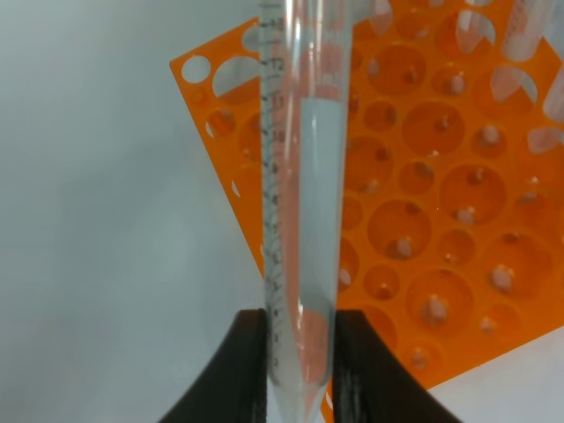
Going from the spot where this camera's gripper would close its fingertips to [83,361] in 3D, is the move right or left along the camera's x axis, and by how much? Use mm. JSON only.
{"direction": "left", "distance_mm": 42}

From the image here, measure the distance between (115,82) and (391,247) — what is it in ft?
0.696

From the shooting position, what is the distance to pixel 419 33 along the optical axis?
0.280 metres

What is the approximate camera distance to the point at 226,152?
10.66 inches

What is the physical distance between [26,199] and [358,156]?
21.0 cm

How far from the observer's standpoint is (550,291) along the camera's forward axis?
0.755 ft

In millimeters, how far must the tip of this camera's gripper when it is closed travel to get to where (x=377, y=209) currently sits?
143

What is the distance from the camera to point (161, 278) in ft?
1.018

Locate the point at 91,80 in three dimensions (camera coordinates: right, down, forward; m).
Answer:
(-0.125, -0.089, 0.353)

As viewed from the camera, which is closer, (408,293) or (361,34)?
(408,293)

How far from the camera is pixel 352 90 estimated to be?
0.274 meters

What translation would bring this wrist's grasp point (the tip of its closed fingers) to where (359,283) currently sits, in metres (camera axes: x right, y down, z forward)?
(0.032, 0.001, 0.125)

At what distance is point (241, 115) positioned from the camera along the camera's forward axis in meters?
0.279

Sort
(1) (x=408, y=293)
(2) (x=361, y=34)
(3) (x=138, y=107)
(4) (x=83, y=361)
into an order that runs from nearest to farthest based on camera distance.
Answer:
(4) (x=83, y=361)
(1) (x=408, y=293)
(2) (x=361, y=34)
(3) (x=138, y=107)

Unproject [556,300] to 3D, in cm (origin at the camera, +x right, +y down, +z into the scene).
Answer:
(11.7, 3.6, 22.7)

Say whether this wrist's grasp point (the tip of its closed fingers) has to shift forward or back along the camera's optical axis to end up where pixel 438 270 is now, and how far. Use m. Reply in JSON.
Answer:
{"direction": "forward", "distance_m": 0.124}

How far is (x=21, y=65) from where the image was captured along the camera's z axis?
14.39 inches

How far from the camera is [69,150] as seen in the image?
0.342 metres

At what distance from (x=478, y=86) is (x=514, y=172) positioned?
0.047 meters

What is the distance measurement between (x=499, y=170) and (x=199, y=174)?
0.168 m

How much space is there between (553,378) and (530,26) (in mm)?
197

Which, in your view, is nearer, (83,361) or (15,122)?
(83,361)

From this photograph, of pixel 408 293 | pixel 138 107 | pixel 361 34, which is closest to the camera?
pixel 408 293

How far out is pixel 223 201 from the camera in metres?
0.317

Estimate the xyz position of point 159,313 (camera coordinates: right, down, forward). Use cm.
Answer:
(-6.9, 5.6, 30.5)

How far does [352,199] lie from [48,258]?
19.1cm

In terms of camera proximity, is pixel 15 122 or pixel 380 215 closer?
pixel 380 215
